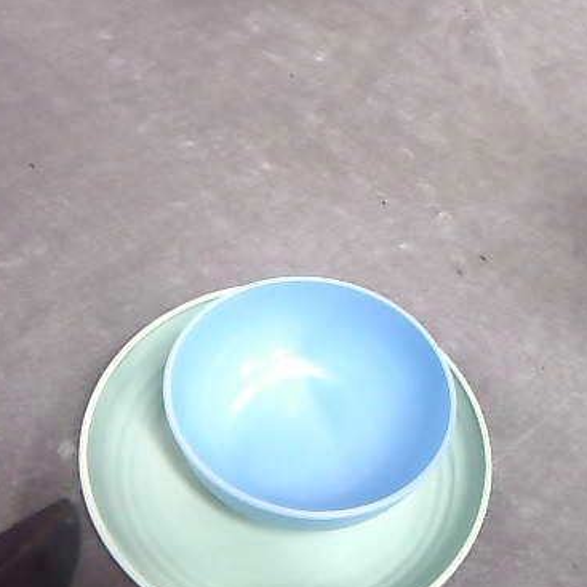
between the blue bowl and the green plate which is further from camera
Use a full sentence.
Of the blue bowl and the green plate, the camera is farther from the blue bowl.

Does the blue bowl measure less than 7.7 inches from side to side?
yes

Distance from the green plate near 245,579 to the blue bowl near 312,395? Measure in inches. Use a full sentence.
The blue bowl near 312,395 and the green plate near 245,579 sit about 4.3 inches from each other.

